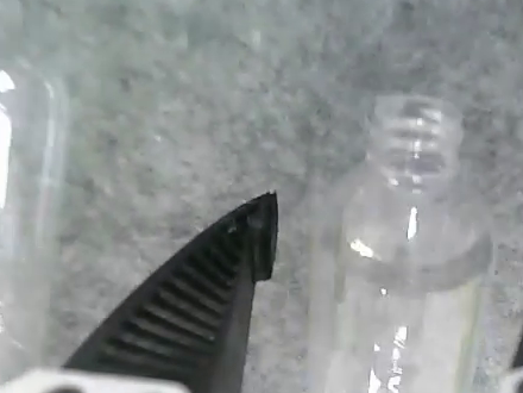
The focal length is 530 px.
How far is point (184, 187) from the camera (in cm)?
13.9
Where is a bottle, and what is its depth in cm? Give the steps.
Location: (402, 253)
Edges: (312, 253), (491, 256)
Span in the image = sqrt((491 - 312)^2 + (256 - 253)^2) = 179 px
True span ≈ 5.0 cm
Distance from the camera = focal length * true span / span in the image = 530 * 5.0 / 179 = 14.8 cm
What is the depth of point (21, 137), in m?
0.133
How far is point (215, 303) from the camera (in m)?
0.096
